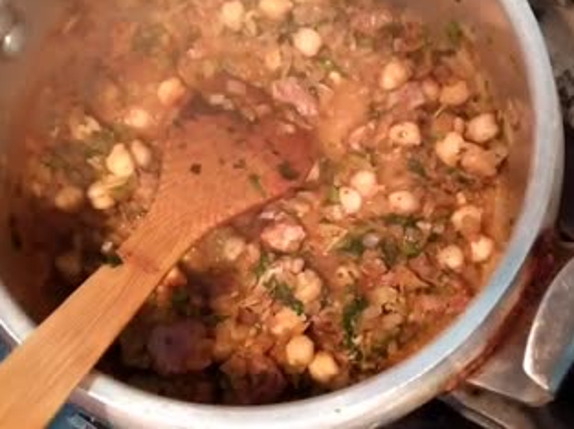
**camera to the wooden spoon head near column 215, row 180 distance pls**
76.2 centimeters

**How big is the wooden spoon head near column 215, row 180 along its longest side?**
8.9 centimeters

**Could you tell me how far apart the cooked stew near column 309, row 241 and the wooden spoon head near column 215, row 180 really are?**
5.1 centimeters

